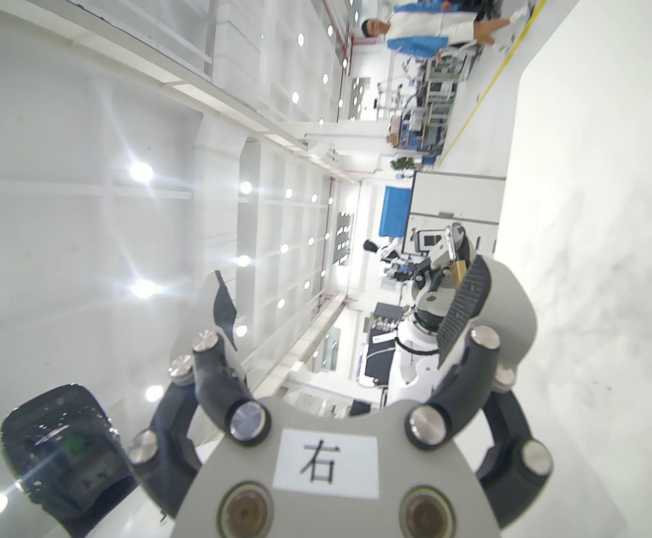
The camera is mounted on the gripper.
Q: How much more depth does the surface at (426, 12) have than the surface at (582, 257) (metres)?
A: 2.31
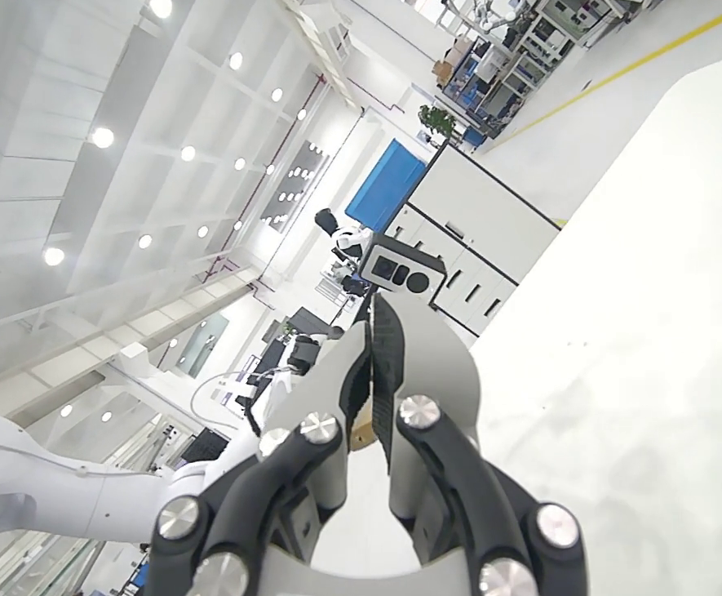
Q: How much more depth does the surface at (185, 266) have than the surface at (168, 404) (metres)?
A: 1.29
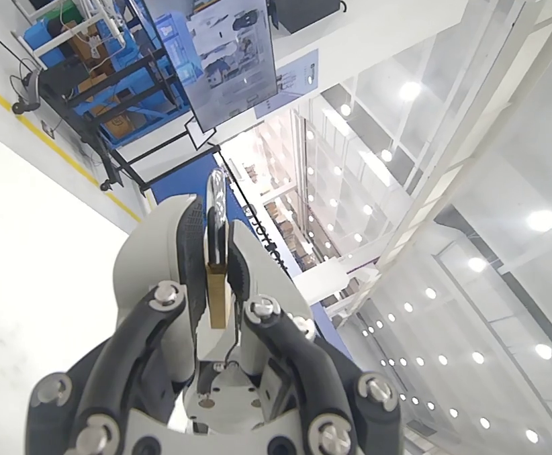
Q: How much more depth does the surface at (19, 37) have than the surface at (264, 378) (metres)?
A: 2.09
